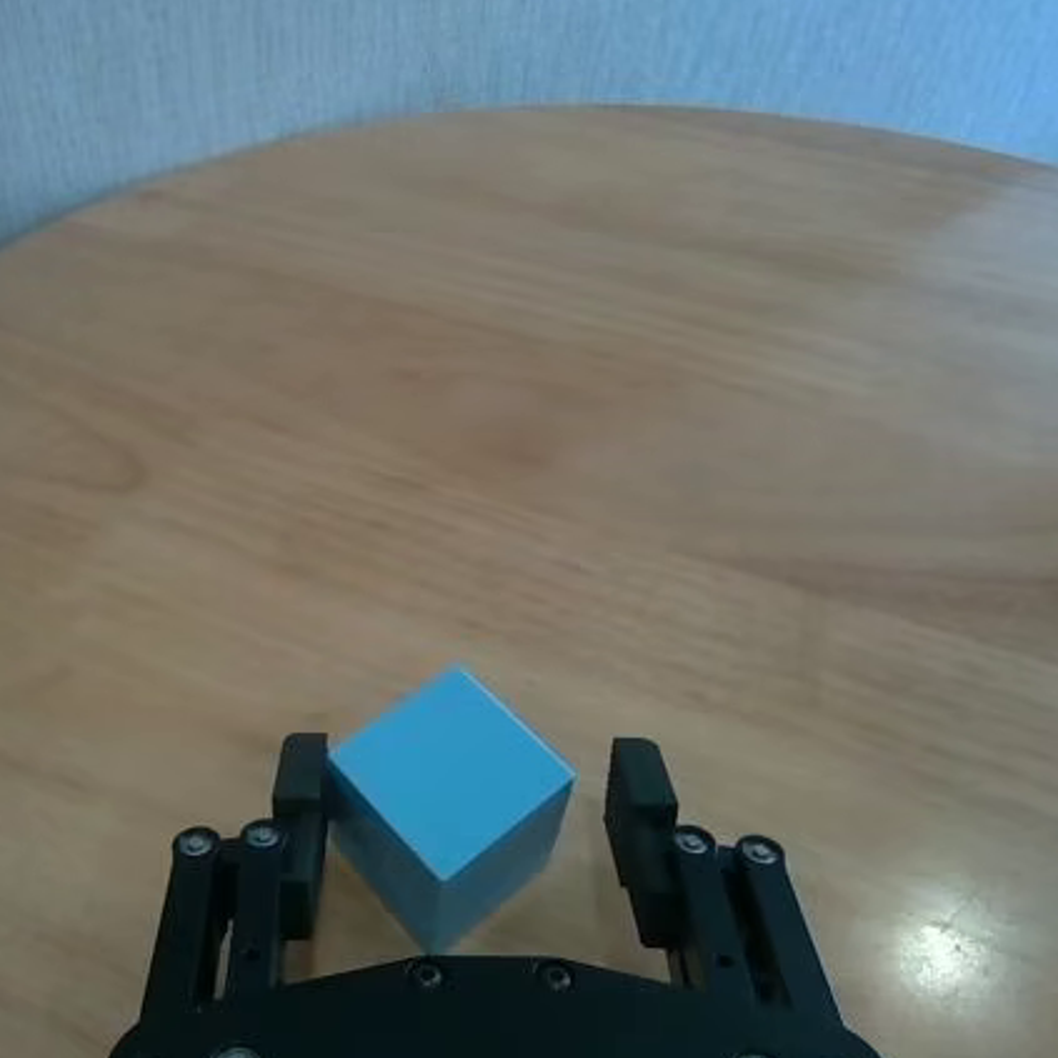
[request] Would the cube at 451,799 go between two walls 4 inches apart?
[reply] yes
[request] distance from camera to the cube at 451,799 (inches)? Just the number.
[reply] 6.2
